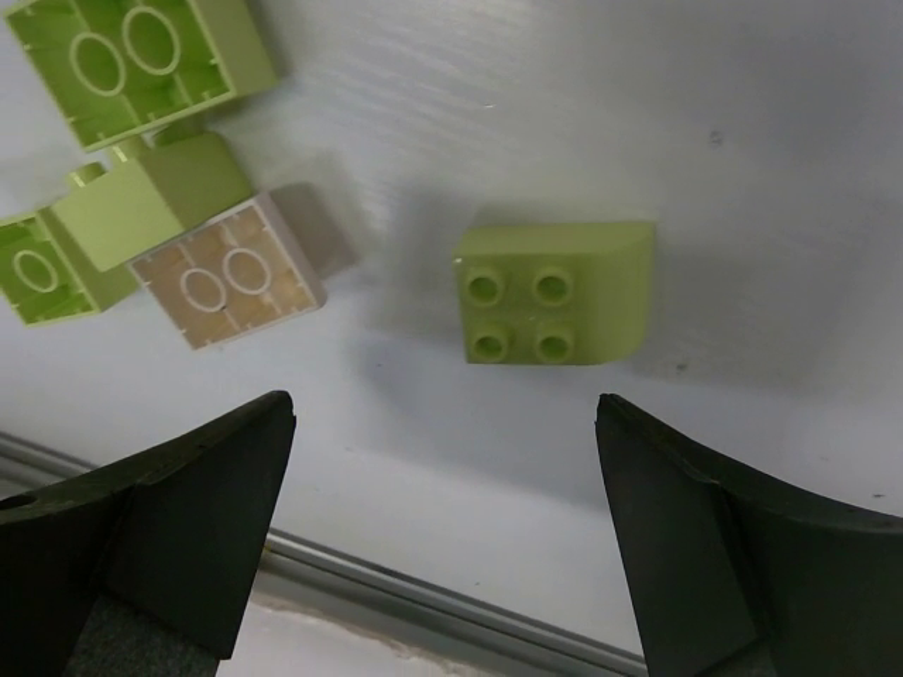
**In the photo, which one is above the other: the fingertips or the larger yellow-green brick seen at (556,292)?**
The larger yellow-green brick seen at (556,292)

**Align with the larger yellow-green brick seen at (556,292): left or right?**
Right

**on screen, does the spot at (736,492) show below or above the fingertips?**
Below

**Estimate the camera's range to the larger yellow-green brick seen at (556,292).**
About 13 cm

